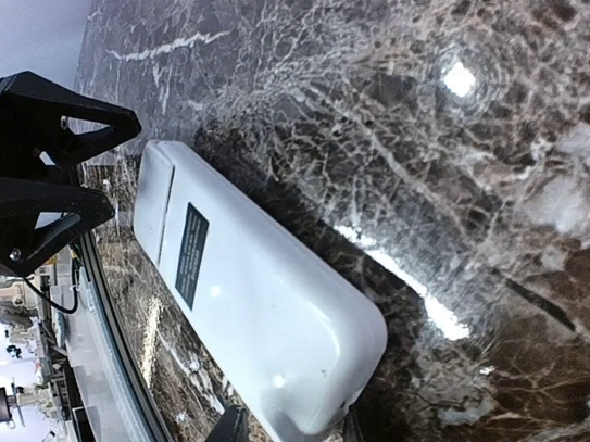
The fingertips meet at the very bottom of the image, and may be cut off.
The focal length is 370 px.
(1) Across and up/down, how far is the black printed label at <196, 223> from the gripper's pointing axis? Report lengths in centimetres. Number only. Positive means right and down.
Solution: [-3.5, -3.7]
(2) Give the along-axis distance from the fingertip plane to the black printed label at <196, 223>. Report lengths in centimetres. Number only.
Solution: 5.0
